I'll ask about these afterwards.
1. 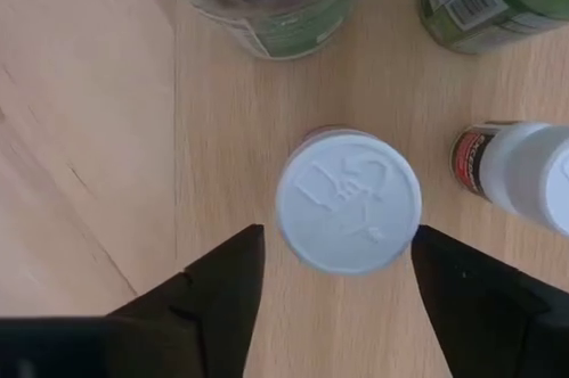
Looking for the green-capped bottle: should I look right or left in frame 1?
Right.

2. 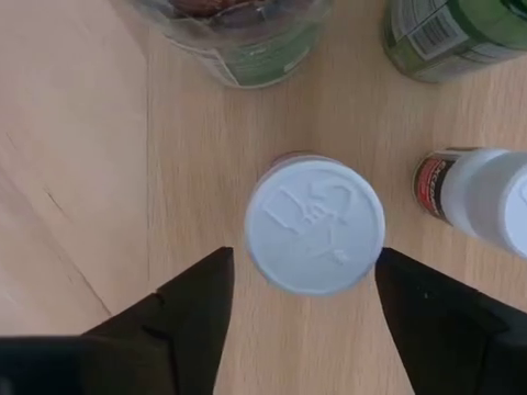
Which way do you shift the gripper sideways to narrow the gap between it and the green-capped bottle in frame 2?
Right.

